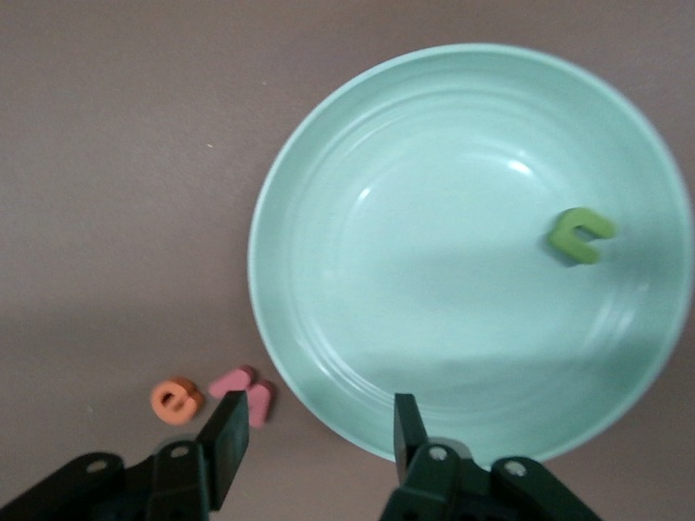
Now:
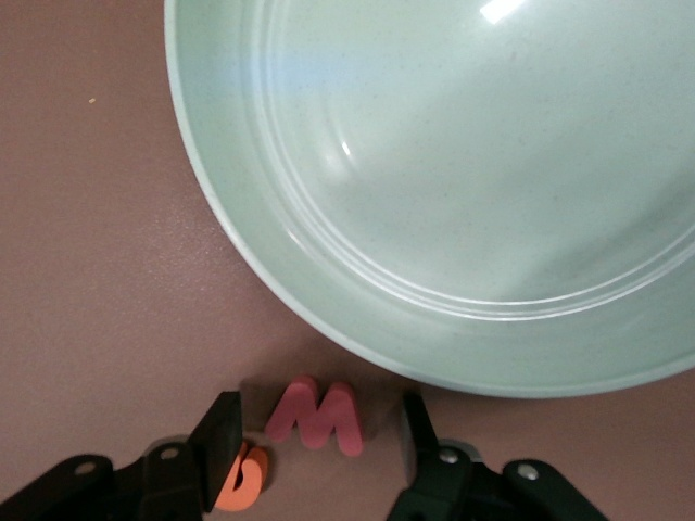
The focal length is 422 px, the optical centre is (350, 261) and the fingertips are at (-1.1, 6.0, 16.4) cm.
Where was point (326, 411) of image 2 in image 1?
[250, 394]
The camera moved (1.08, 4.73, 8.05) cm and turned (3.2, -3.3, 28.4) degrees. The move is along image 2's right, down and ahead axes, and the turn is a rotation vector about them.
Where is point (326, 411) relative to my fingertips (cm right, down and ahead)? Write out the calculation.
Same point in image 1: (250, 394)
Lens distortion: small
With the camera's turn undone = (250, 394) rotated by (-3.2, 3.3, -28.4) degrees = (354, 445)
Shift in y = 445 - 411 = 34 px
Pixels from centre = 445 - 261 = 184 px
Depth = (focal length * move down - pixels from centre * move ahead) / shift = (422 * 4.73 - 184 * 8.05) / 34 = (1996.06 - 1481.2) / 34 = 514.86 / 34 = 15.1 cm
Right of the camera = (x - centre x) * depth / focal length = (326 - 350) * 15.1 / 422 = -0.9 cm
Down from the camera = (y - centre y) * depth / focal length = (411 - 261) * 15.1 / 422 = 5.4 cm
From the fingertips = (right, down, depth) - fingertips = (-0.9, 5.4, 15.1) - (-1.1, 6.0, 16.4) = (0.2, -0.6, -1.3) cm
Between the fingers? yes
